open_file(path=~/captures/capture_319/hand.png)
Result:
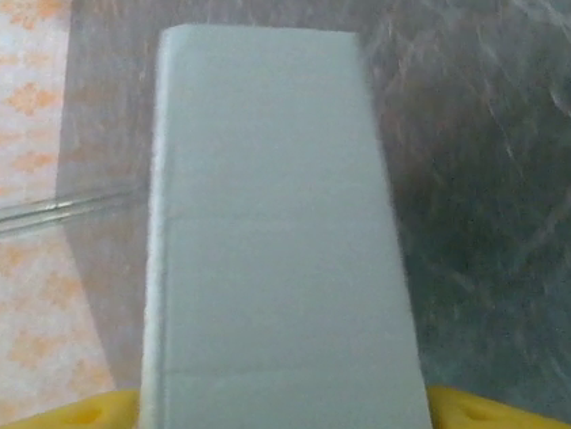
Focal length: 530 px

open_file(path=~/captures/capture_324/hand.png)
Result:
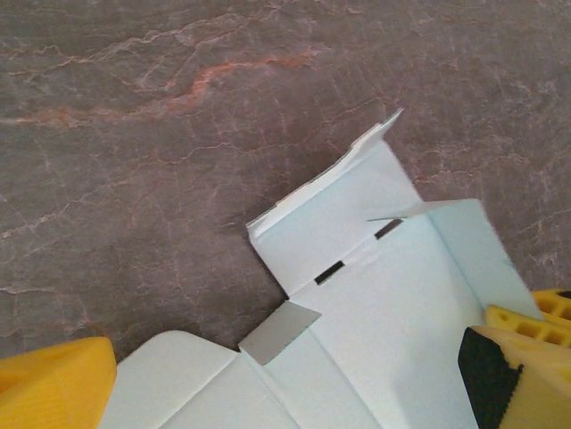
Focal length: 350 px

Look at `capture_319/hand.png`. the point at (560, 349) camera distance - 13.8cm.
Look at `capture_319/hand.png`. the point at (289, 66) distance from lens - 10.2cm.
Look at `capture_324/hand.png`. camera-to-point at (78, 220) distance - 17.3cm.
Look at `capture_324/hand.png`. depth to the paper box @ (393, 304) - 23.0cm.
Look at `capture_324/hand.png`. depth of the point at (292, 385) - 20.5cm.
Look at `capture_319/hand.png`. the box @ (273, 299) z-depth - 8.0cm.
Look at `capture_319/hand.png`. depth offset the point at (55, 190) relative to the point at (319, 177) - 70.0cm.
